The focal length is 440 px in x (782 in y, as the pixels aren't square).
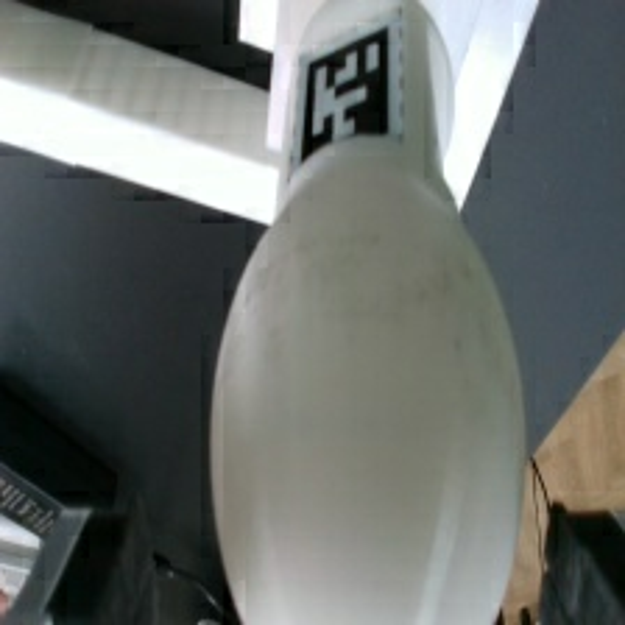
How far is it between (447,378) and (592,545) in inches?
1.23

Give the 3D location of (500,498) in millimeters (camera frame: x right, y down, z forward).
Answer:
(28, 16, 67)

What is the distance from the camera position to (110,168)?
0.19 m

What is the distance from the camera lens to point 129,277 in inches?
10.62

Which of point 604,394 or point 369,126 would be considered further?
point 604,394

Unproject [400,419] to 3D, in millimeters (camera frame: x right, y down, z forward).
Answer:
(12, 9, 62)

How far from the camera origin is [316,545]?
0.201ft

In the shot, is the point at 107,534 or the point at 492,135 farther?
the point at 492,135

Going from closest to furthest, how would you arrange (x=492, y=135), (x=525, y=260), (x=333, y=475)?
(x=333, y=475) → (x=492, y=135) → (x=525, y=260)

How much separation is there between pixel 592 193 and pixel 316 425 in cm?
23.0

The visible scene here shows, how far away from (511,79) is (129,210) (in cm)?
20.0

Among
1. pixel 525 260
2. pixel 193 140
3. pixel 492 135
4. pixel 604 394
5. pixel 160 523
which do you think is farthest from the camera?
pixel 604 394

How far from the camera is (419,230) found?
7.1 cm

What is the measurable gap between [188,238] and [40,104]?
0.289ft

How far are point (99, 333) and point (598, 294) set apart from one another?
1.042 feet

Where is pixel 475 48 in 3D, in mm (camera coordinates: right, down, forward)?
(59, -54, 166)

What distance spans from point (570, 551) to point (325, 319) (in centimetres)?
4.8

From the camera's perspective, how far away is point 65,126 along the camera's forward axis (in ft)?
0.60

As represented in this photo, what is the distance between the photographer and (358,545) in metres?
0.06

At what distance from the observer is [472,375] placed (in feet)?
0.21

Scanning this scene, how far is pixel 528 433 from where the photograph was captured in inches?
13.45

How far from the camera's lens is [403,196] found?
7.5 cm

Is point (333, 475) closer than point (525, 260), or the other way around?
point (333, 475)
